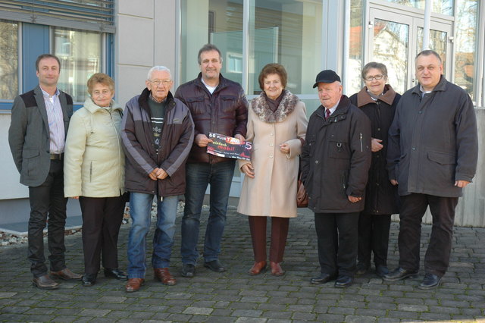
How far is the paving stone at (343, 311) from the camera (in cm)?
463.3
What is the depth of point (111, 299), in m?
5.06
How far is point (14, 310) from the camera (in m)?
4.85
